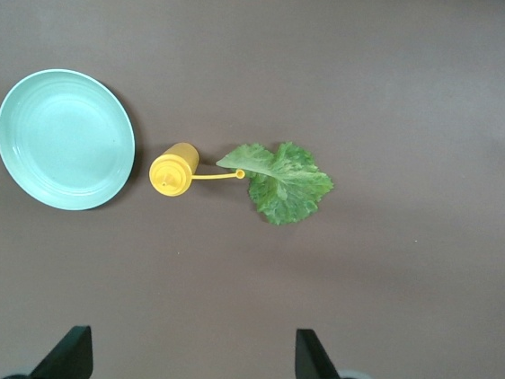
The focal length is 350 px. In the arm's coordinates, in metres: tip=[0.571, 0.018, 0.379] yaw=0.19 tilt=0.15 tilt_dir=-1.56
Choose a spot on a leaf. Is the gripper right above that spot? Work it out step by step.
Leaf: at (287, 182)
Where the gripper would land: (216, 184)
Error right in the image ≈ 0.105 m
Error up in the image ≈ 0.005 m
Image right, in the arm's axes = (cos(yaw), sin(yaw)) = (cos(0.19), sin(0.19)) = (0.982, 0.189)
Image up, in the arm's axes = (-sin(yaw), cos(yaw)) = (-0.189, 0.982)
Move = error right · image right + error up · image up = 0.105 · (0.982, 0.189) + 0.005 · (-0.189, 0.982) = (0.102, 0.025) m
Target = tip + move = (0.571, 0.018) + (0.102, 0.025) = (0.673, 0.043) m
Length of the move = √(0.102² + 0.025²) = 0.105 m
Lined up (within 0.02 m)? 0.105 ≥ 0.02, so no
